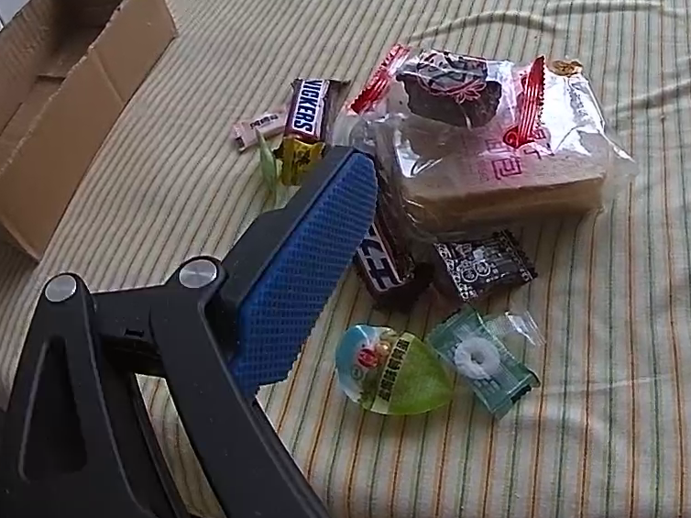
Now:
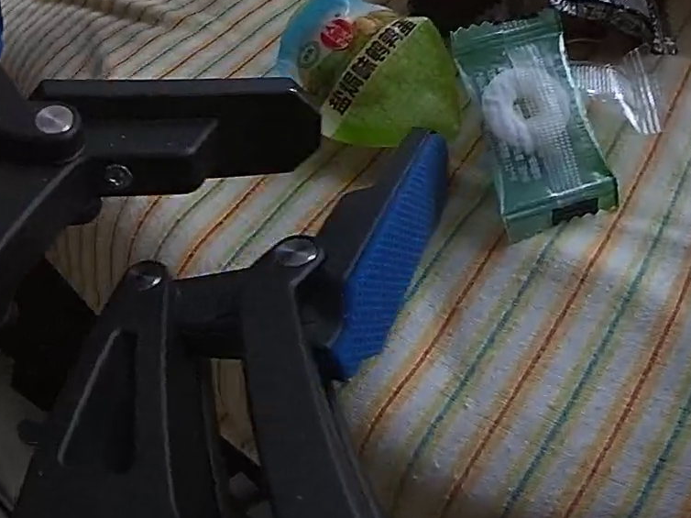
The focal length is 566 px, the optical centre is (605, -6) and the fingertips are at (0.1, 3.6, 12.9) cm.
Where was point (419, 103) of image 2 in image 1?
[427, 386]
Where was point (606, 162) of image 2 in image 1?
[525, 366]
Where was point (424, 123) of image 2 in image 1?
[434, 395]
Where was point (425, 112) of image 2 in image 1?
[433, 389]
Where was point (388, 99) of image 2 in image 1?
[410, 388]
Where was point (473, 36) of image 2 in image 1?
[435, 333]
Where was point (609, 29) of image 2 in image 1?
[496, 288]
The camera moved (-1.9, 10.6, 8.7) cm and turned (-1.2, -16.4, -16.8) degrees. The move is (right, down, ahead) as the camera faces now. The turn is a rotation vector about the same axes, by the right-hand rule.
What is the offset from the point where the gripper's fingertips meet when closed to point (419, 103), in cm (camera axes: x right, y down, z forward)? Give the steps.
Match in image 1: (427, 386)
Lens distortion: too large to triangulate
Depth ~ 11.7 cm
Right of the camera ~ -4.1 cm
Down from the camera ~ 2.4 cm
From the fingertips = (right, down, depth) - fingertips = (-4.1, 2.4, 11.7) - (0.1, 3.6, 12.9) = (-4.2, -1.2, -1.2) cm
Would closing now pinch that exact spot? maybe
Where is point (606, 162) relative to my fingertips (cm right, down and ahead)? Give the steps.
Match in image 1: (525, 366)
Lens distortion: too large to triangulate
Depth ~ 11.8 cm
Right of the camera = (x - centre x) * depth / focal length = (606 - 605) * 11.8 / 566 = 0.0 cm
Down from the camera = (y - centre y) * depth / focal length = (162 - (-6)) * 11.8 / 566 = 3.5 cm
From the fingertips = (right, down, depth) - fingertips = (0.0, 3.5, 11.8) - (0.1, 3.6, 12.9) = (-0.1, -0.1, -1.1) cm
Would closing now pinch that exact spot? yes
